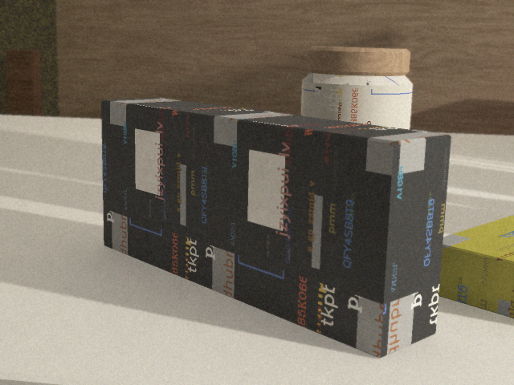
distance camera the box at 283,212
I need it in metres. 0.314 meters
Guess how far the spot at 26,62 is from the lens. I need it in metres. 3.128 meters
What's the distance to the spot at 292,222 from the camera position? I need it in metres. 0.311 meters
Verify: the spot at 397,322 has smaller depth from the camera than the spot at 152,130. yes
